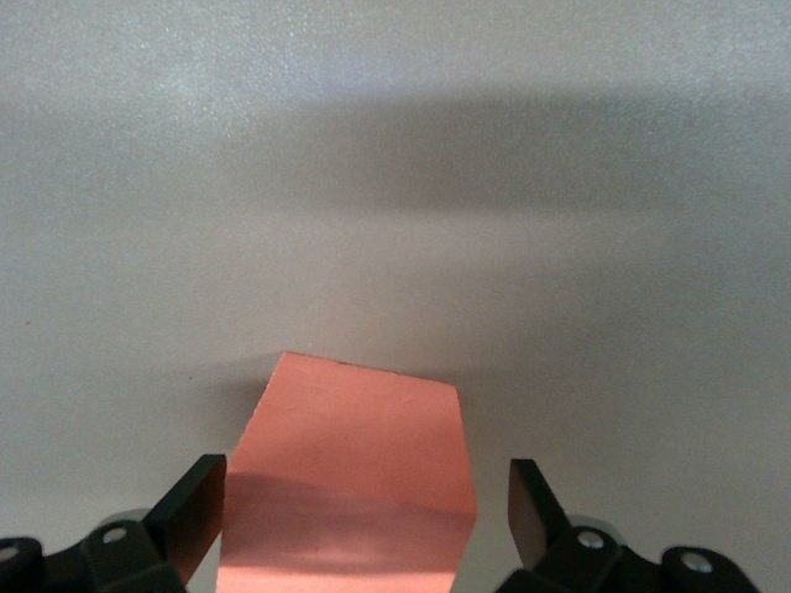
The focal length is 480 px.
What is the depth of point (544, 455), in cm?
18.3
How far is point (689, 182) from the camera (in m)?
0.14
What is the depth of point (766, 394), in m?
0.17
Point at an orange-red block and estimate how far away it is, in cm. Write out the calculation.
Pixel: (350, 499)
Endpoints: (229, 470), (472, 492)
Size in the image = √((472 - 229)² + (492 - 470)²) = 244 px
Real size ≈ 6.1 cm
Distance = focal length · real size / size in the image = 480 · 6.1 / 244 = 12.0 cm
